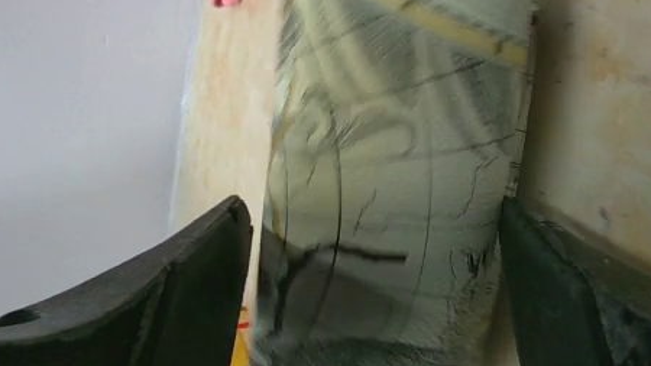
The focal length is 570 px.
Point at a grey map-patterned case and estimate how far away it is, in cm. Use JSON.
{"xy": [404, 73], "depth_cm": 12.7}
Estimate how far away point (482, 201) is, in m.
0.136
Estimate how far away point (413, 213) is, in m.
0.133
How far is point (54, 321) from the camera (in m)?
0.071
